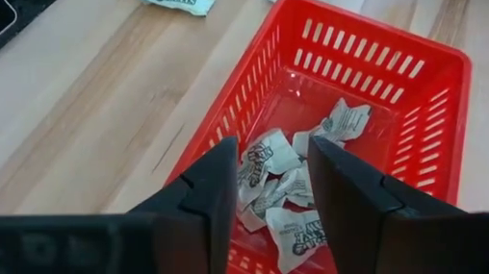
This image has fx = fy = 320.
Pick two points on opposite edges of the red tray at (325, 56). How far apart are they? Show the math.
Real size ≈ 12.2 cm
Edges: (223, 86), (467, 105)
Apparent size = √((467 − 223)² + (105 − 86)²) = 245 px
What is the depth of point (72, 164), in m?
0.189
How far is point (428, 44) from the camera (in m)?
0.177
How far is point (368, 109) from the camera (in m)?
0.203
